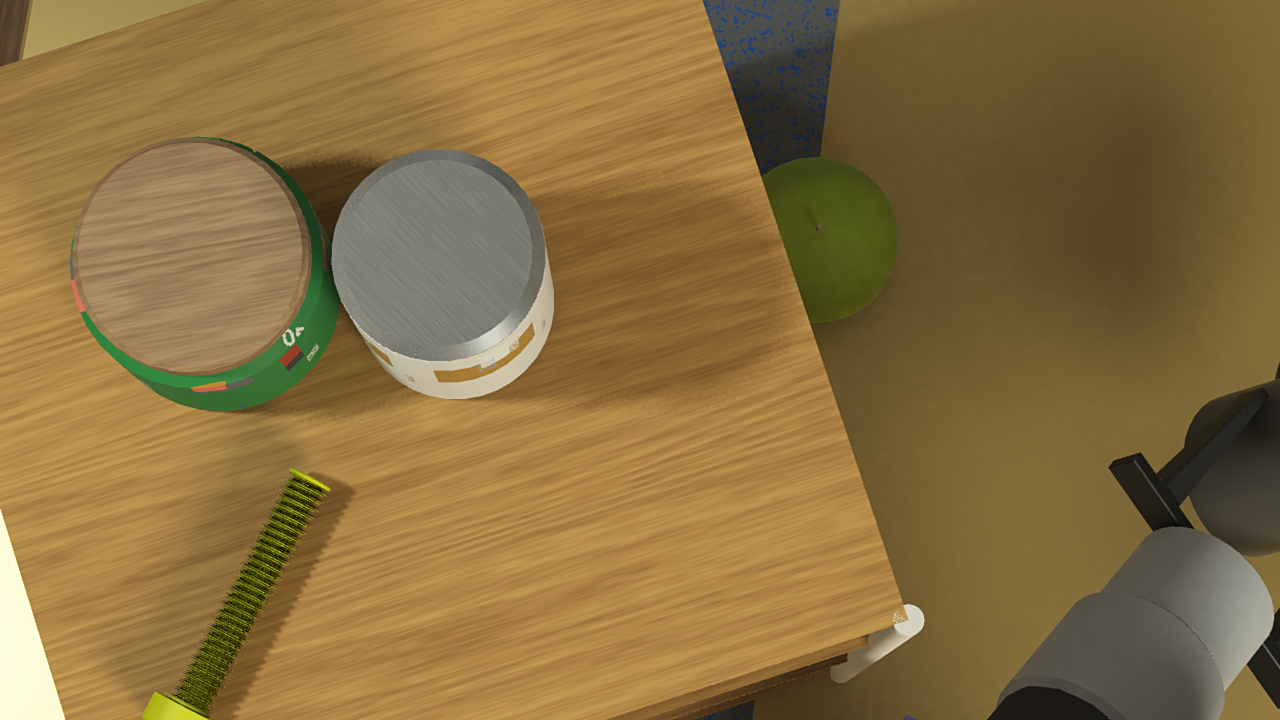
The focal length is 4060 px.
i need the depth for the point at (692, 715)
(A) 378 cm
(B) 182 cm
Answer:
(B)
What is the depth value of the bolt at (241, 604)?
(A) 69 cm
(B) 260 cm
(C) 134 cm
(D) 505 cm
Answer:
(C)
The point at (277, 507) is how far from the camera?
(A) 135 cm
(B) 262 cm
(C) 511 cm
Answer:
(A)
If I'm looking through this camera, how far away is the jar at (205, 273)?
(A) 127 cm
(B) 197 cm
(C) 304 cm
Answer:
(A)
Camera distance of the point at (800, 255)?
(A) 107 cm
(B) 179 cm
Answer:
(B)
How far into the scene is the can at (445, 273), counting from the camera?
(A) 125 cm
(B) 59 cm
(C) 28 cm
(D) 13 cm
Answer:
(A)
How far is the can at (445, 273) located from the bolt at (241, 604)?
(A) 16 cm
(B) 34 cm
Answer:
(A)
